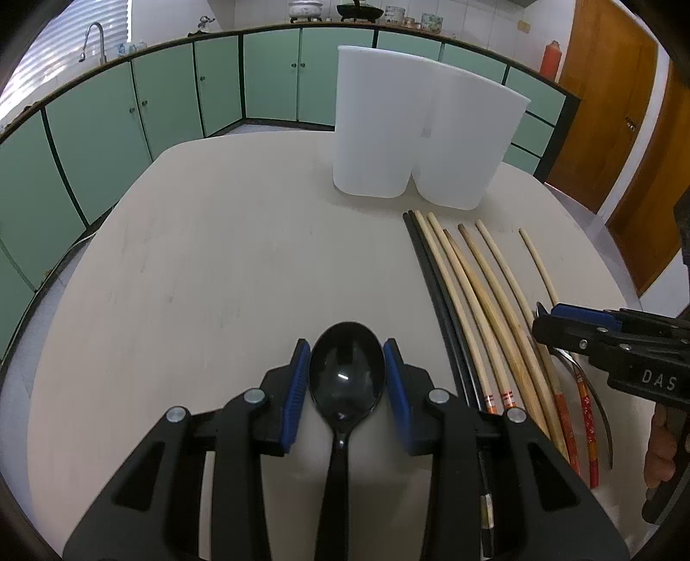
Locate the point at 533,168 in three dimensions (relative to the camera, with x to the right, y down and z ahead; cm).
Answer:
(113.9, -69.3, 120.2)

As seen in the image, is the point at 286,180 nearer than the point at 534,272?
No

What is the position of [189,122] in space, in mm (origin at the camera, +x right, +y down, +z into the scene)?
(-935, -954, 1159)

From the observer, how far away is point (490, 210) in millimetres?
232

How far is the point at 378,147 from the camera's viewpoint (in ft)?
0.59

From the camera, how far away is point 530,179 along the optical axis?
0.31 meters

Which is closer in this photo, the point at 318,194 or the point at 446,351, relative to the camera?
the point at 446,351

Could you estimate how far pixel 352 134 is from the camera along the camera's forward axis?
175mm

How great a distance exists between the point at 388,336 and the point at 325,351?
46 millimetres

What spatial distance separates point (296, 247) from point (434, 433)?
0.468 feet

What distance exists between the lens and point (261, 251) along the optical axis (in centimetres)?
17.1

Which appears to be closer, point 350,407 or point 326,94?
point 350,407

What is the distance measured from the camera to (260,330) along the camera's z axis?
0.14 metres

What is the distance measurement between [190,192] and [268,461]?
0.761 ft

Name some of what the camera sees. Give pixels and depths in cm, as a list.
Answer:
- white two-compartment plastic holder [414,134]: 17.1 cm
- black plastic spoon [347,376]: 9.8 cm
- beige table [207,268]: 15.9 cm

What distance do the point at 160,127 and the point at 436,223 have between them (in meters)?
1.53

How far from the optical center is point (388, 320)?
0.482 feet

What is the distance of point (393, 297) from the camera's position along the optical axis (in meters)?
0.16
